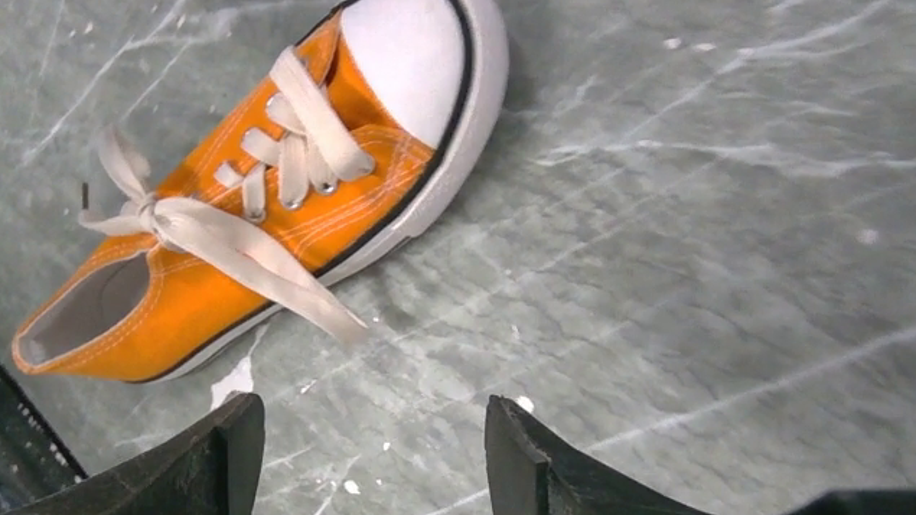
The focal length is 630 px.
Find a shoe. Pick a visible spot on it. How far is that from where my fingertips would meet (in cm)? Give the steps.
Where the fingertips would meet: at (373, 410), depth: about 14.9 cm
Shoe: at (325, 175), depth: about 23.7 cm
Forward = object depth - fingertip depth = 23.7 - 14.9 = 8.8 cm
Right of the fingertips: about -2.2 cm
Down from the fingertips: about -7.8 cm
Total distance = sqrt(forward^2 + right^2 + down^2) = sqrt(8.8^2 + (-2.2)^2 + (-7.8)^2) = 12.0 cm
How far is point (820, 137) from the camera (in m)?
0.207
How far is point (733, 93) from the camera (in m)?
0.216
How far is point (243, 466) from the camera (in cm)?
13.5
